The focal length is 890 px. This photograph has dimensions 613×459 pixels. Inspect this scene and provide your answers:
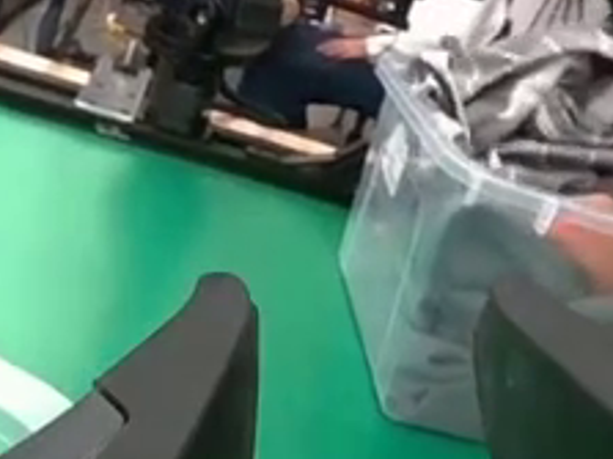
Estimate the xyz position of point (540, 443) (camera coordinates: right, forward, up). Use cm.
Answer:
(2.2, 8.7, -2.0)

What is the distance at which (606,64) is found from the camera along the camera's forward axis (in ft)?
1.645

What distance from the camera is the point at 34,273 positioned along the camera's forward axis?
554mm

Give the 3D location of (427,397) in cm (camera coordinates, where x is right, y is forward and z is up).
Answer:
(6.7, 50.7, -9.3)

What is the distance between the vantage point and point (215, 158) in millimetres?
853

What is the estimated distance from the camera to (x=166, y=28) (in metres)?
0.756

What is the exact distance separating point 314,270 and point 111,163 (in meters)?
0.216

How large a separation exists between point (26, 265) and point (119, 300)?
0.065 m

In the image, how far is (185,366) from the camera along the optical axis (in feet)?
0.261

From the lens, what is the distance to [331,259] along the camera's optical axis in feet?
2.385

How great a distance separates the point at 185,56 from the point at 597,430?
71.6cm

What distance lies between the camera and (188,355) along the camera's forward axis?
0.271 ft

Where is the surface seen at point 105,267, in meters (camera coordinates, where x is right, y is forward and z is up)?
(-0.134, 0.593, -0.025)

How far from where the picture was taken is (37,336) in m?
0.492

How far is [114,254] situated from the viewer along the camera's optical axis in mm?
615

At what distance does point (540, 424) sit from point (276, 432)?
0.379 meters
